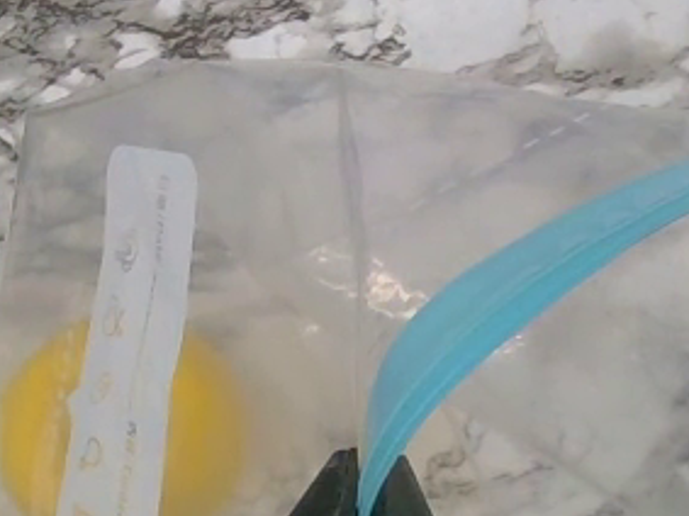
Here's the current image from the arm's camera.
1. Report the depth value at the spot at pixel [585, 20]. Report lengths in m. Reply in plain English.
From the viewpoint of this photo, the spot at pixel [585, 20] is 0.351 meters away.
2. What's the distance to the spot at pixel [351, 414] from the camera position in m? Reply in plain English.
The spot at pixel [351, 414] appears at a camera distance of 0.339 meters.
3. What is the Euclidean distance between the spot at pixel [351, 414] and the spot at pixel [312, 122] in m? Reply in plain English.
The Euclidean distance from the spot at pixel [351, 414] to the spot at pixel [312, 122] measures 0.109 meters.
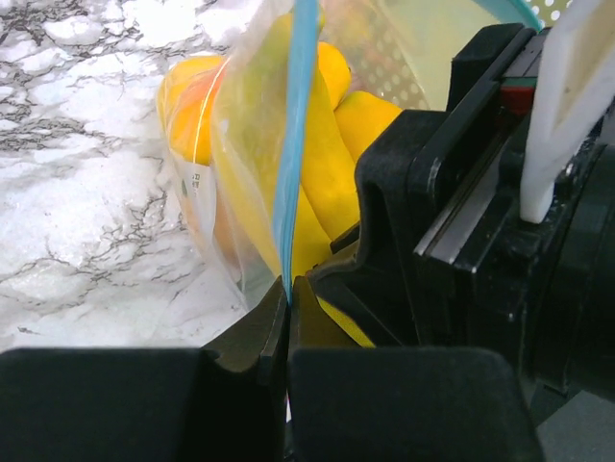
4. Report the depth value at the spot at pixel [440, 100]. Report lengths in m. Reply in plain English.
From the viewpoint of this photo, the spot at pixel [440, 100] is 0.287 meters away.
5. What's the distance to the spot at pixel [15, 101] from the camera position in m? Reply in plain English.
The spot at pixel [15, 101] appears at a camera distance of 0.279 meters.
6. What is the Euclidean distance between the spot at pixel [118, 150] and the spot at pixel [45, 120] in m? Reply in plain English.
The Euclidean distance from the spot at pixel [118, 150] to the spot at pixel [45, 120] measures 0.055 meters.
